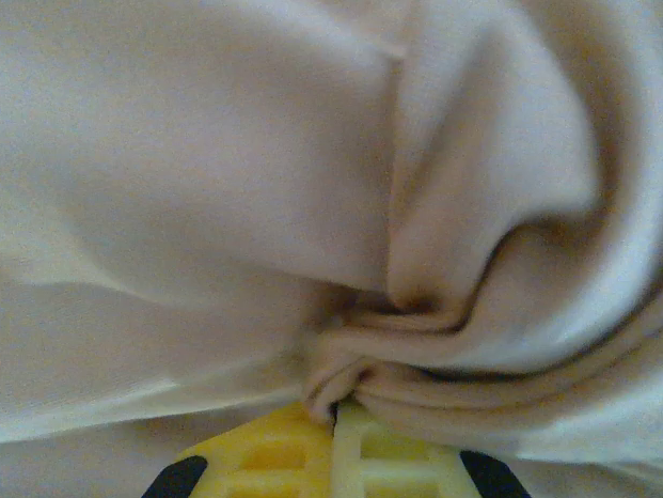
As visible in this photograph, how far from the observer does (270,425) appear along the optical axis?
80 millimetres

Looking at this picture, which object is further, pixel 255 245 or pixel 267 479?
pixel 255 245

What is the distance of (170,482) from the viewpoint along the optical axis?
0.199 ft

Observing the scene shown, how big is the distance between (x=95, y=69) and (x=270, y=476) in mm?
94

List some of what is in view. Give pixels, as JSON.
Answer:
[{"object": "t-shirt", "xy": [473, 345]}]

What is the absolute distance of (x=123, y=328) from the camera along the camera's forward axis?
107 mm

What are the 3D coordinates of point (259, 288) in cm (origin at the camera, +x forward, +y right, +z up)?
(10.3, -1.7, -1.0)

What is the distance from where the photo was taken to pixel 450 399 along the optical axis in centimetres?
7.8

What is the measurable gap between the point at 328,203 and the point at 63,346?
79 mm

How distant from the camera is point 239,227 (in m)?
0.10

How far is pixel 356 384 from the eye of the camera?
0.09 m

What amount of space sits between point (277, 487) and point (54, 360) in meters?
0.08

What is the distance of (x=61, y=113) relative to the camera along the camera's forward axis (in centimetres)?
9.6

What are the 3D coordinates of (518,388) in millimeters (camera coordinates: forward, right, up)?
(77, 34, -26)

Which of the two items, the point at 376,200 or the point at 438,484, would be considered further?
the point at 376,200

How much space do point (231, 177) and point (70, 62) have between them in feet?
0.15

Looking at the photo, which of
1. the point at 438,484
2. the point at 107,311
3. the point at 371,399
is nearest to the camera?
the point at 438,484

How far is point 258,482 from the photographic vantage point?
6.4cm
